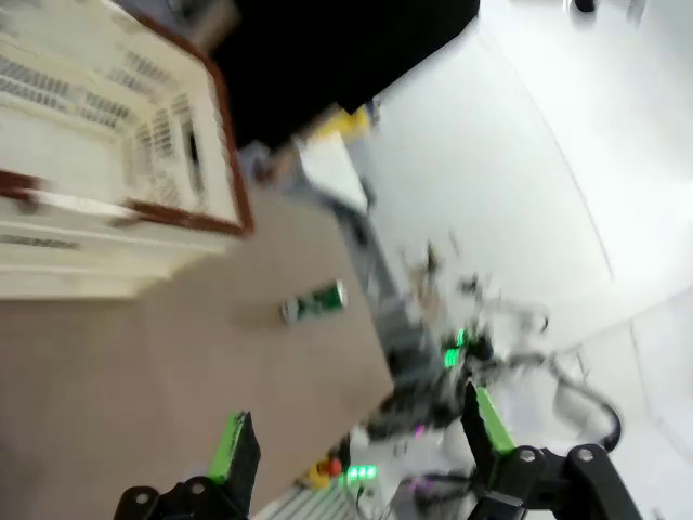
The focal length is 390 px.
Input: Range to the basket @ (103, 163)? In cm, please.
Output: 48.0 centimeters.
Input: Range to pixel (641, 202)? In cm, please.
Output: 263.8 centimeters.
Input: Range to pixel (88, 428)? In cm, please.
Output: 34.3 centimeters.
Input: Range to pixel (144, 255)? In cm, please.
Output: 33.3 centimeters.
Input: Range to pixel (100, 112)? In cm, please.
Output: 42.1 centimeters.
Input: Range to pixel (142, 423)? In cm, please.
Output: 41.6 centimeters.
